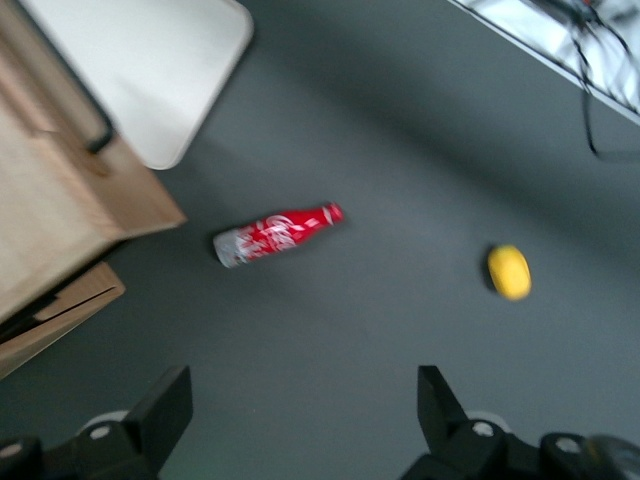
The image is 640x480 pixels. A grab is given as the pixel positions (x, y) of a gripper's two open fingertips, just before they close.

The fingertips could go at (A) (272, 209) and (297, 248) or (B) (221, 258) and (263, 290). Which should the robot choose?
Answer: A

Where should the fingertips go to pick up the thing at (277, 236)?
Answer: [[271, 209], [288, 252]]

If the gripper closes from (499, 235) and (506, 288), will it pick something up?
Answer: No

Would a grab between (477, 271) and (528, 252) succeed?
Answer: Yes

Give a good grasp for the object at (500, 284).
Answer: [[481, 279], [531, 266]]

